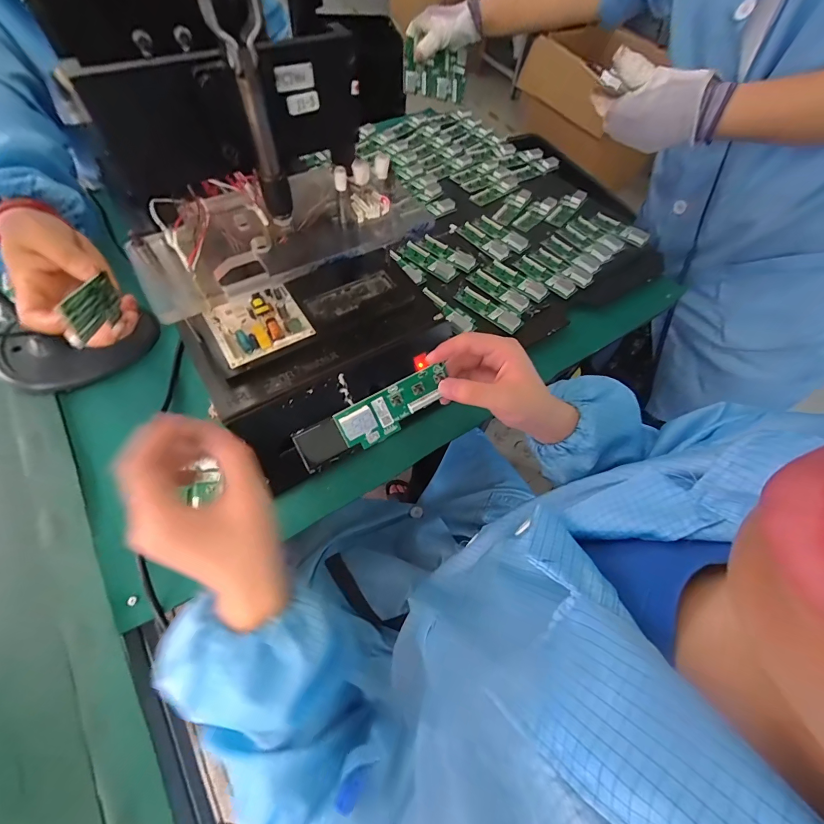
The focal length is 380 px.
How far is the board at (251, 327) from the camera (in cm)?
39.0
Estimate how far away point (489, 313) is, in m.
0.514
